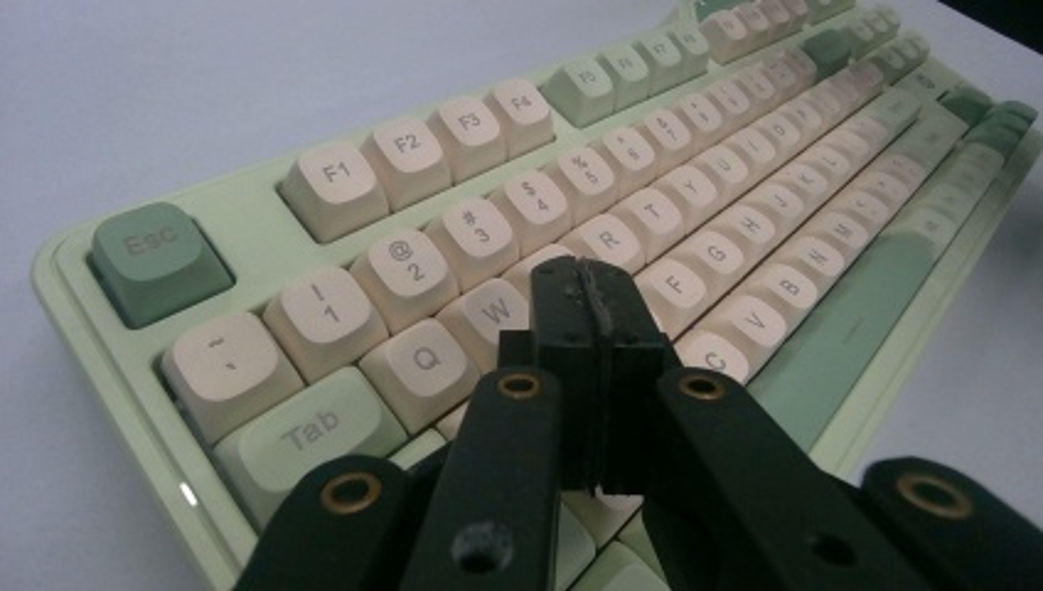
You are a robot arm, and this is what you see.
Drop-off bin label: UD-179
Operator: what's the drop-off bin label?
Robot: The drop-off bin label is UD-179.
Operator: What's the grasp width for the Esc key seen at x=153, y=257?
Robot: 0.8 inches
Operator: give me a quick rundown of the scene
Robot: A keyboard in pale green and cream, with some darker green keys, sits at an angle on a plain light surface. A black gripper with closed jaws comes in from the bottom of the view, in front of the left part of the keyboard. The far end of the keyboard looks blurry.
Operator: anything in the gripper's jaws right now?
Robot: No, jaws closed and empty
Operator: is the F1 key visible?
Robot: Yes, it's visible
